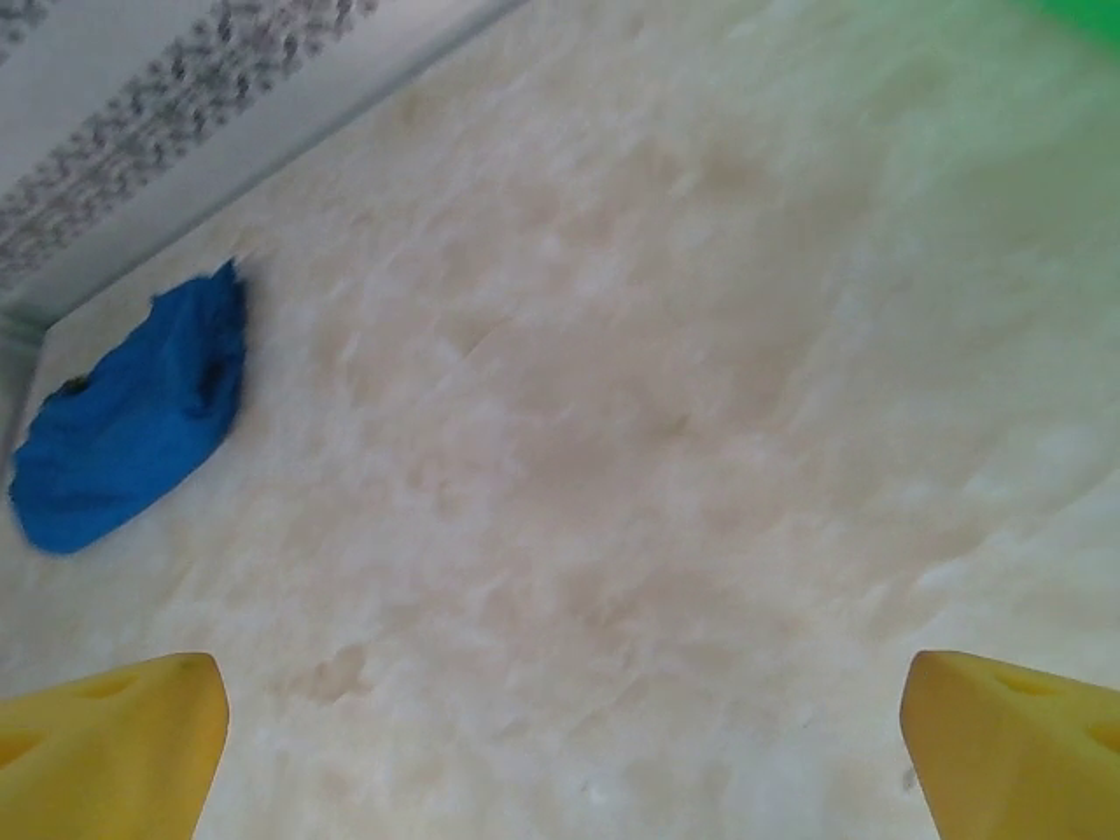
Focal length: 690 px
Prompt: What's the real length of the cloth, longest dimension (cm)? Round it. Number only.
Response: 24

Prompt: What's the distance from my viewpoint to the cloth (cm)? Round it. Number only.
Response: 47

